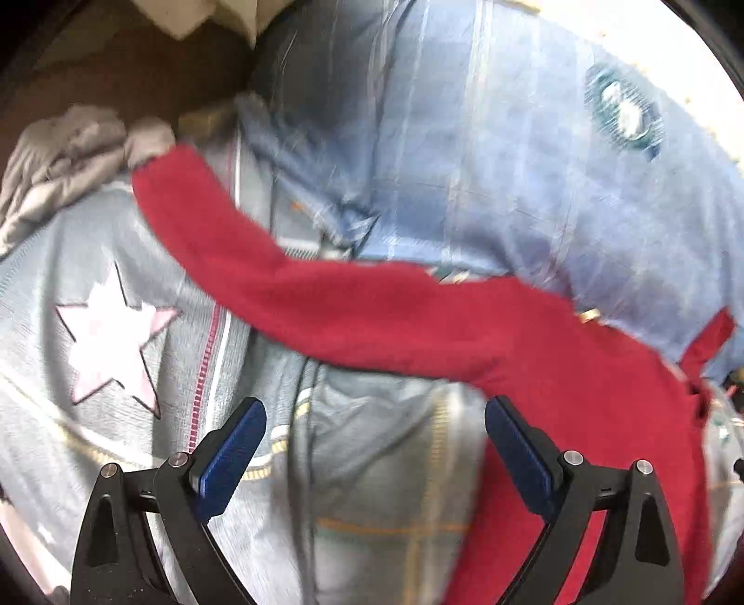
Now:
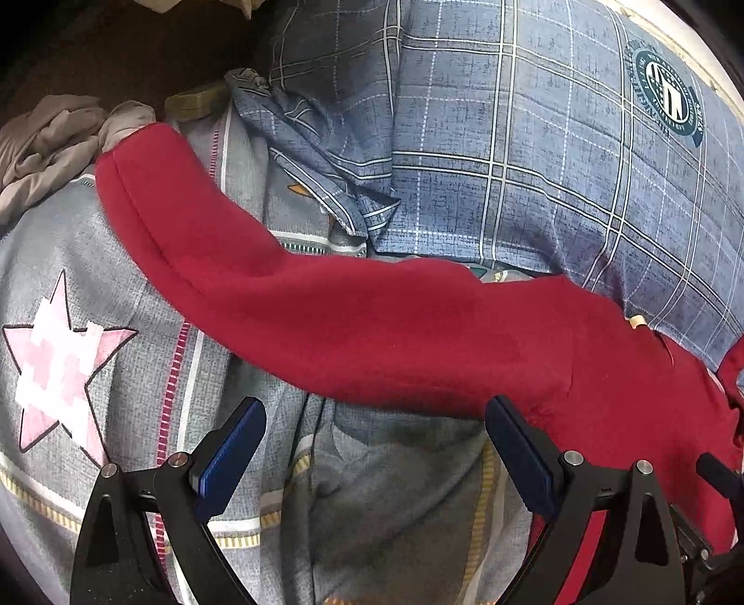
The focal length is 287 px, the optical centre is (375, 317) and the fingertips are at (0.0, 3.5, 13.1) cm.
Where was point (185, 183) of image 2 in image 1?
[211, 201]
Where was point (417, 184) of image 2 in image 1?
[393, 203]
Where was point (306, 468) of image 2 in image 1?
[305, 412]
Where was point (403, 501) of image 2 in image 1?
[378, 439]
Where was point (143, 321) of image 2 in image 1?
[185, 303]
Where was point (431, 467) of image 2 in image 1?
[400, 413]
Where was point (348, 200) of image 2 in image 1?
[335, 216]
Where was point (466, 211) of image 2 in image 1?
[433, 224]
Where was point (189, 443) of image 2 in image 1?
[219, 395]
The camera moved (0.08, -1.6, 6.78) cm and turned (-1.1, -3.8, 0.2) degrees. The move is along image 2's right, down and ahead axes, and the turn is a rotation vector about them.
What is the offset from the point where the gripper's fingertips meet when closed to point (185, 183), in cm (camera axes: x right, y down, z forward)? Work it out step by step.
Match in image 1: (211, 201)
Lens distortion: too large to triangulate
Depth ~ 15.6 cm
Right of the camera ~ -13.7 cm
Down from the camera ~ -9.6 cm
From the fingertips = (right, down, depth) - fingertips = (-13.7, -9.6, 15.6) - (0.0, 3.5, 13.1) = (-13.7, -13.1, 2.5) cm
Between the fingers? no
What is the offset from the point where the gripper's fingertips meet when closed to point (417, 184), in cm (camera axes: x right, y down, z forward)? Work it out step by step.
Match in image 1: (393, 203)
Lens distortion: too large to triangulate
Depth ~ 29.7 cm
Right of the camera ~ 4.8 cm
Down from the camera ~ -15.0 cm
From the fingertips = (right, down, depth) - fingertips = (4.8, -15.0, 29.7) - (0.0, 3.5, 13.1) = (4.8, -18.5, 16.6) cm
Between the fingers? no
